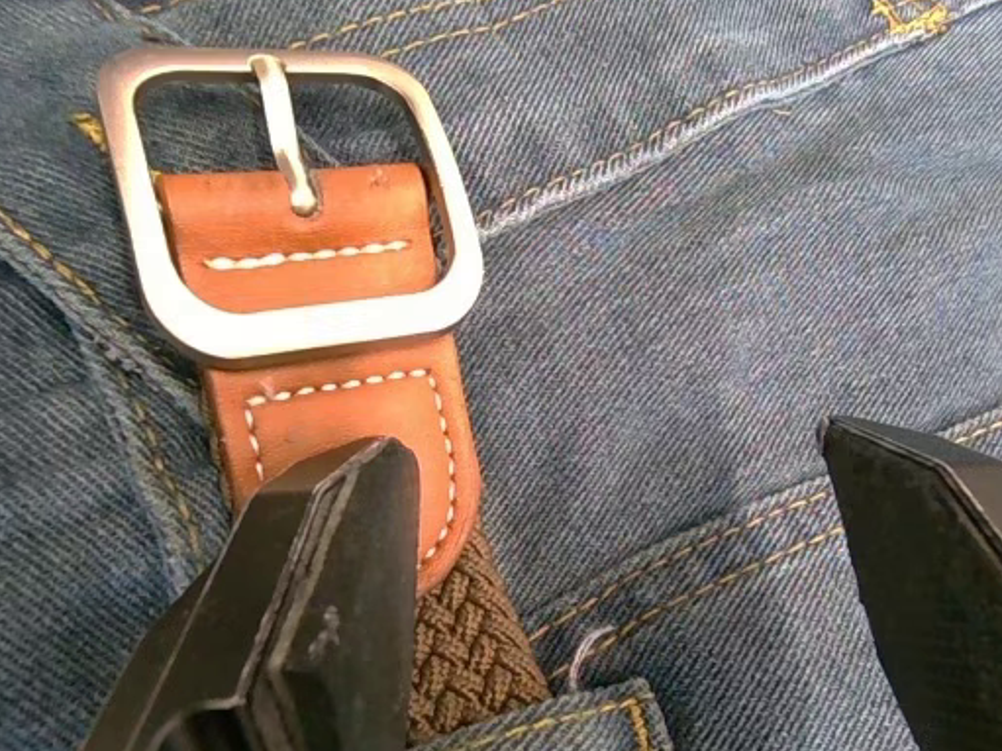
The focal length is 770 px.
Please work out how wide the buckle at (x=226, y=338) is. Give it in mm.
Looks like 46 millimeters.
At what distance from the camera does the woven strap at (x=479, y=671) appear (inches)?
Depth: 3.8 inches.
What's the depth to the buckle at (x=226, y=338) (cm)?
Maybe 9.2 centimeters.
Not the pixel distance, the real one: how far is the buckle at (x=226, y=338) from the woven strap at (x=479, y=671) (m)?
Looks like 0.052 meters.
